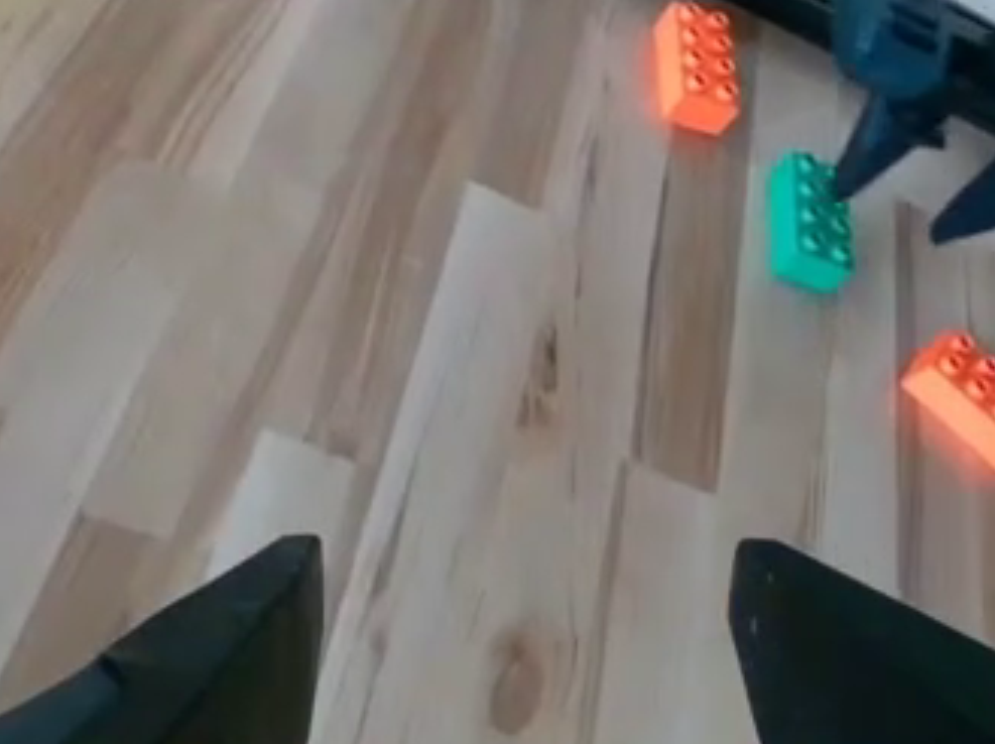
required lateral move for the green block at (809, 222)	right
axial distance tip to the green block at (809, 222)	14.0 in
